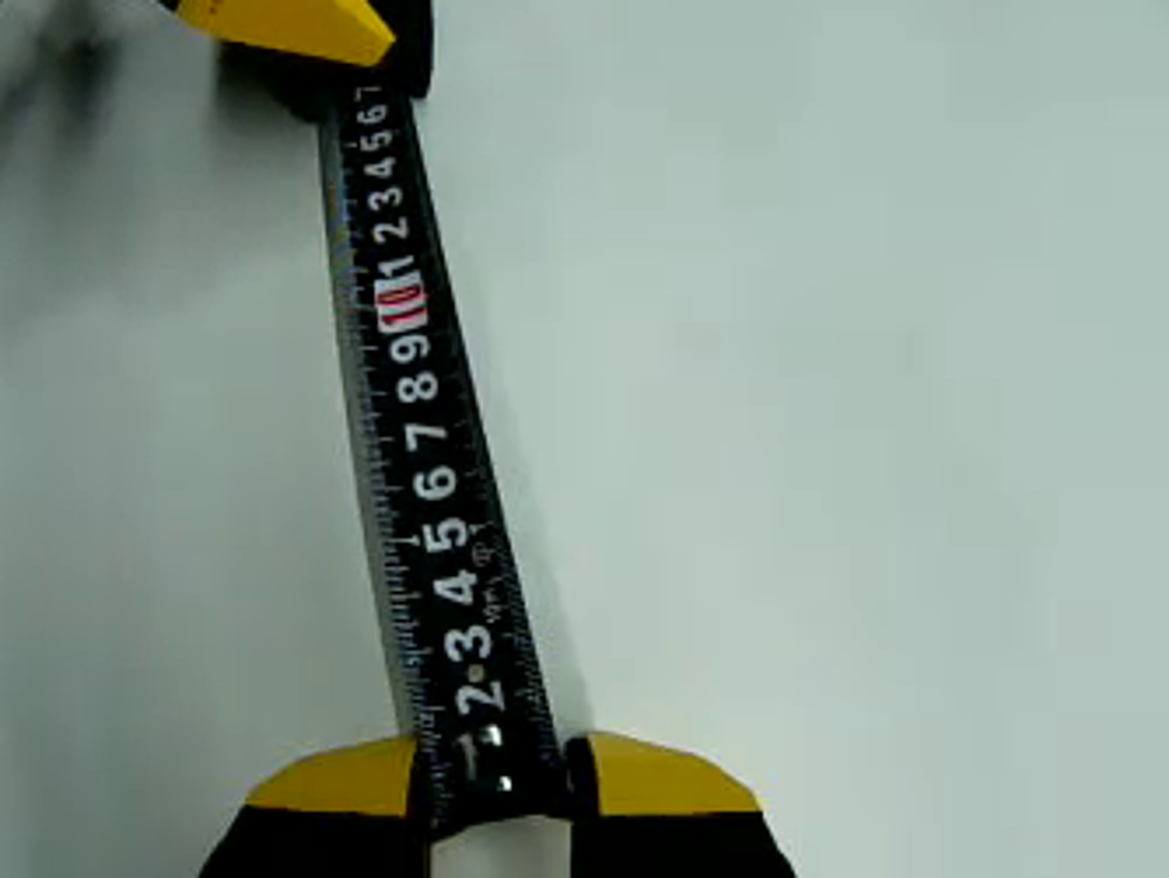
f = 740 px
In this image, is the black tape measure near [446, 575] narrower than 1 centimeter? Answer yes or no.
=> no
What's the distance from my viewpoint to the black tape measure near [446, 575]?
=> about 0.116 meters
